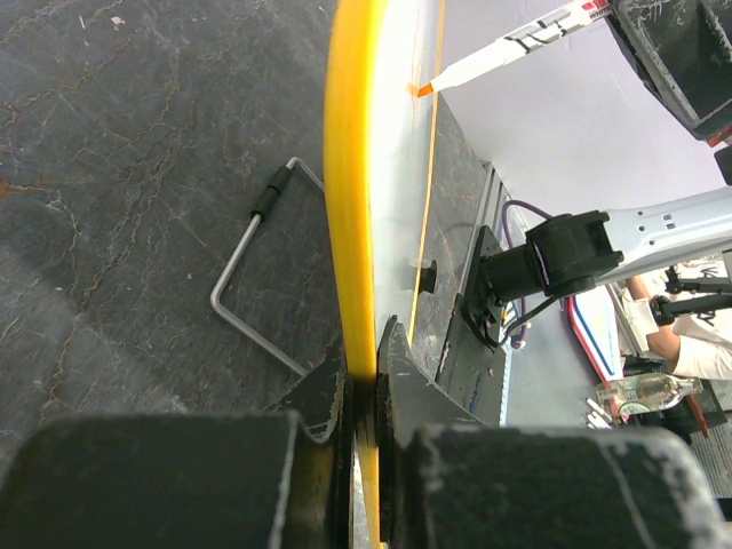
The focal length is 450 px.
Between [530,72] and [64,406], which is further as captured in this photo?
[530,72]

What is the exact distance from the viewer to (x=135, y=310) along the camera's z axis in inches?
8.31

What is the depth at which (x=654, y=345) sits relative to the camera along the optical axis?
1468mm

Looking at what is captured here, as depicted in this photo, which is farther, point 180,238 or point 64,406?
point 180,238

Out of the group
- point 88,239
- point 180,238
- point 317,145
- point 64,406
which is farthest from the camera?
point 317,145

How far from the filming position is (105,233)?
211 mm

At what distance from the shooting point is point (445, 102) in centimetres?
71.3

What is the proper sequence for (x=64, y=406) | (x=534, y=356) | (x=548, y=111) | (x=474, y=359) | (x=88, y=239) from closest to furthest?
(x=64, y=406) < (x=88, y=239) < (x=474, y=359) < (x=534, y=356) < (x=548, y=111)

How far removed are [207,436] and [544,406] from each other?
65.9cm

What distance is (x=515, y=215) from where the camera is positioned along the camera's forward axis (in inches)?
32.28

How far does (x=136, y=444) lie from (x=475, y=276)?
53.5cm

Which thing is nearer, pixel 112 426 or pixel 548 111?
pixel 112 426

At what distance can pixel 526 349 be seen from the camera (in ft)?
2.079

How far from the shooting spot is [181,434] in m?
0.033

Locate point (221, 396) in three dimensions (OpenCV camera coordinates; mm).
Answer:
(-79, 63, 233)

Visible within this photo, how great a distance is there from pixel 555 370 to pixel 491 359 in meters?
0.246

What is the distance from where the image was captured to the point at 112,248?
212mm

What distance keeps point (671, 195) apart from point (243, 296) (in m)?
0.800

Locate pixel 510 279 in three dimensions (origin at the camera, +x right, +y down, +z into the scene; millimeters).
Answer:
(167, 5, 544)

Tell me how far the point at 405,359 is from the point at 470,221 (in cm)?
53.5

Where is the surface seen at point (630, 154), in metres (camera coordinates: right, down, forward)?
(0.430, -0.201, 0.742)

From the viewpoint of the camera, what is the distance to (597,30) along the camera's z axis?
2.093 feet

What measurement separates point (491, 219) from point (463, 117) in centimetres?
19.3
